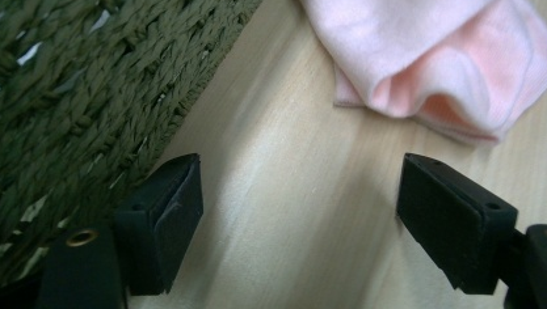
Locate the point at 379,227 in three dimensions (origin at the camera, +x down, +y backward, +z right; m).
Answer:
(0.027, -0.104, 0.039)

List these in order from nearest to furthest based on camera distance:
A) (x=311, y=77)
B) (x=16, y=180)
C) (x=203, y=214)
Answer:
(x=16, y=180)
(x=203, y=214)
(x=311, y=77)

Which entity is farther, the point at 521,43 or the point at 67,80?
the point at 521,43

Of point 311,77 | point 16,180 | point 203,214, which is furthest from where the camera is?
point 311,77

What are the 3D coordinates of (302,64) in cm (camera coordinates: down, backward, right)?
(-4.1, -12.8, 1.3)

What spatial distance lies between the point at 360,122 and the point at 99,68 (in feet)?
0.31

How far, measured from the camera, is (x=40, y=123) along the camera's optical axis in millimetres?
61

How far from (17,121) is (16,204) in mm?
20

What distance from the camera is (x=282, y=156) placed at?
0.368 ft

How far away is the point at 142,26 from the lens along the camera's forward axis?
0.08m

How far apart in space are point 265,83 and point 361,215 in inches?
2.65

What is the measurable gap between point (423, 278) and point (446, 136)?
0.06 metres

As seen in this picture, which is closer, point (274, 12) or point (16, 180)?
point (16, 180)

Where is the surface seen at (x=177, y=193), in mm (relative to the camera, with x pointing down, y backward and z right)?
(10, -73, -25)

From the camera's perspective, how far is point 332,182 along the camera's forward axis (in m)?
0.11

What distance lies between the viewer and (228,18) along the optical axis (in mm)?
116

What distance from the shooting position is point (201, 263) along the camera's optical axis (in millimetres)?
98

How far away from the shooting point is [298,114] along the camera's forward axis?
0.12 metres

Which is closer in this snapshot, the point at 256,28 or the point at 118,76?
the point at 118,76

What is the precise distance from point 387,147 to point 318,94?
36 mm

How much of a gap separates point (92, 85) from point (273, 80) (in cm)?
7.3

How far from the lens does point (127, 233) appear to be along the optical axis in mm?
61

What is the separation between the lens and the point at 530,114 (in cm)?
12.2
